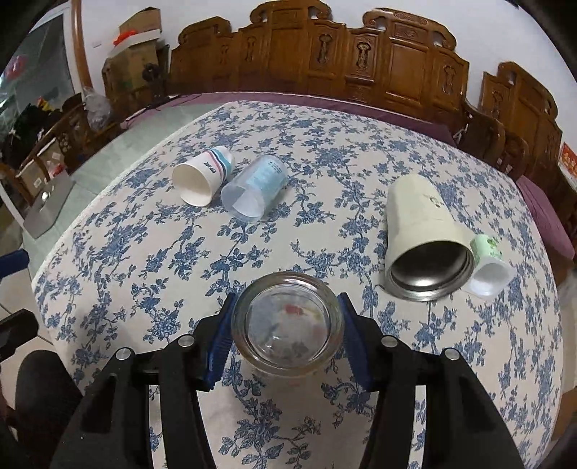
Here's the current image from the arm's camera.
Estimate, in the real 3D scene, the distance from the point at column 386, row 386 to the point at column 212, row 229. In millimetres, please. Answer in JSON. -> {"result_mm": 259}
Work out how far the point at column 281, row 92 is from the point at column 163, row 288. In millimetres, please. Answer in JSON. -> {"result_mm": 1324}
please estimate depth for the point at column 364, row 68
In millimetres, please. Answer in JSON. -> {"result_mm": 865}
